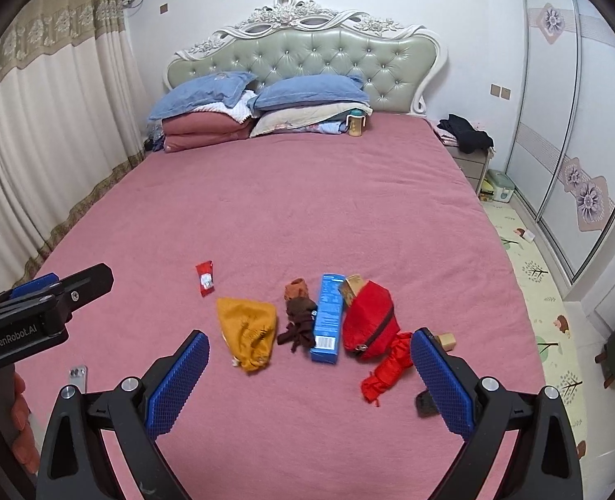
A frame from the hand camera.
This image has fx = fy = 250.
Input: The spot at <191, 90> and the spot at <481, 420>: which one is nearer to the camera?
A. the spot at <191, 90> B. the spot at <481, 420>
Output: B.
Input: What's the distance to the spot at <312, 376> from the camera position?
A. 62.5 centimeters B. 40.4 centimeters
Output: B.
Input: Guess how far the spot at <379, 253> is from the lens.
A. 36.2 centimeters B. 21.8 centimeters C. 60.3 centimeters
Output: C.
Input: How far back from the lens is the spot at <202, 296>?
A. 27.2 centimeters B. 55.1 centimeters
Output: B.
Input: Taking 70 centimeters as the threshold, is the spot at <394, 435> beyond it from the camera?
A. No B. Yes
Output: A.
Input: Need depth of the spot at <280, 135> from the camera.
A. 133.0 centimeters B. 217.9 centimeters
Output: A.
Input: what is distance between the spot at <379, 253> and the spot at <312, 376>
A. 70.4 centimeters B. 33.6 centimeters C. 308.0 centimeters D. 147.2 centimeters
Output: B.
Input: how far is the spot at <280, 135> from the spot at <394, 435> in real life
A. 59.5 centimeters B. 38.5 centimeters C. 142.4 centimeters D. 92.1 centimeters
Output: C.
